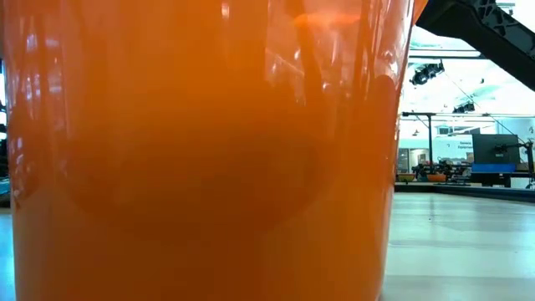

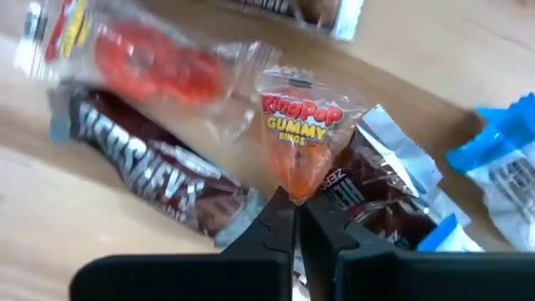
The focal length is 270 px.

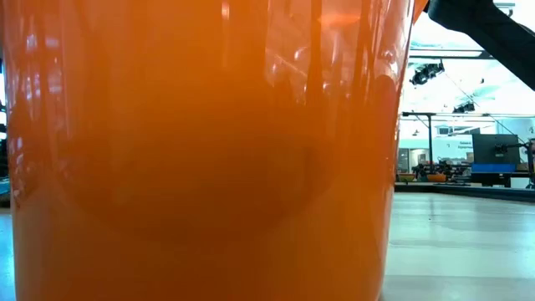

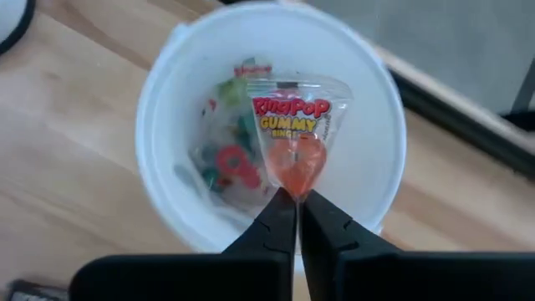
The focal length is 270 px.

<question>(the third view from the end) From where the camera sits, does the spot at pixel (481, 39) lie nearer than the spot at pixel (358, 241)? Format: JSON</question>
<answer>{"value": false}</answer>
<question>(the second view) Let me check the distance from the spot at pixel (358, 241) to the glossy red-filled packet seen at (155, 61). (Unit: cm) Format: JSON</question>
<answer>{"value_cm": 8.8}</answer>
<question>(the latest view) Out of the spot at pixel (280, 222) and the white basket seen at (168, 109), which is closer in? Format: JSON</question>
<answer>{"value": "spot at pixel (280, 222)"}</answer>
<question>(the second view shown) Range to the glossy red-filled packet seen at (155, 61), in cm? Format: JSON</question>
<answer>{"value_cm": 9.7}</answer>
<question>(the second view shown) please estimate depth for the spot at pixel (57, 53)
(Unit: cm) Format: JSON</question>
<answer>{"value_cm": 9.8}</answer>
